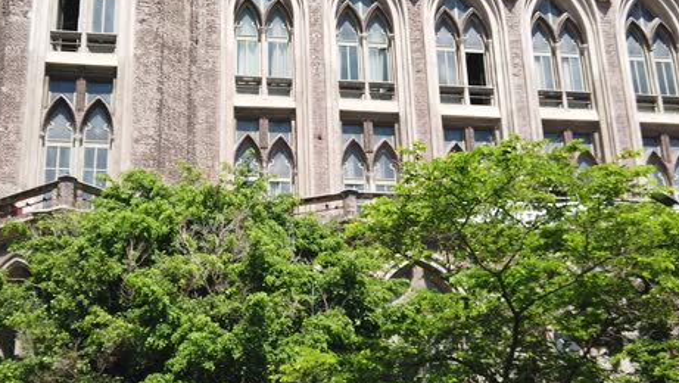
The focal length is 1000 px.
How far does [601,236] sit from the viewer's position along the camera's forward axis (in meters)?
17.5

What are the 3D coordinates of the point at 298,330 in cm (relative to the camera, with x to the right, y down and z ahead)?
(-83, 279, 2018)

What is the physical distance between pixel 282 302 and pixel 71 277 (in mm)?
4114

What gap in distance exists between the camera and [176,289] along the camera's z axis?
746 inches

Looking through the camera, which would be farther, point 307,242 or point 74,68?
point 74,68

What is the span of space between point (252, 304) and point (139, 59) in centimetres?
1037

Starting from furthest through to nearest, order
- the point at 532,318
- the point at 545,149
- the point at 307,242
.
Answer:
the point at 545,149 → the point at 307,242 → the point at 532,318

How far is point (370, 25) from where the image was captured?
30.3m

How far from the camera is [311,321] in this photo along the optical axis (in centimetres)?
1990

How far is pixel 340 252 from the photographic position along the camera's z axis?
20.9 meters

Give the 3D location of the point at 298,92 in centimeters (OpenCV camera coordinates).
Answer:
(-119, -287, 2874)

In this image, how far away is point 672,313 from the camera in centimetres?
1910

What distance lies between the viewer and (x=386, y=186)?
2853cm

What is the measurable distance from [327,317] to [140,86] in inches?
370

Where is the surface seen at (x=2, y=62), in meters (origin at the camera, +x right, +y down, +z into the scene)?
(-8.79, -3.35, 25.62)

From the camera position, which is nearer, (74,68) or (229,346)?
(229,346)

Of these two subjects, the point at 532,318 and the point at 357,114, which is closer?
the point at 532,318

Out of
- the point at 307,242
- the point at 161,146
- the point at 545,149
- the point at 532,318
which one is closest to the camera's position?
the point at 532,318

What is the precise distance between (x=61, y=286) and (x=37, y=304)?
689mm

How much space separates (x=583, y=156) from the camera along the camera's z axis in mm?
30356

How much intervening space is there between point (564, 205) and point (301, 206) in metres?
10.2

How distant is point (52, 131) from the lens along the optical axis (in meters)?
26.1

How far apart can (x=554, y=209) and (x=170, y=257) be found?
742 cm
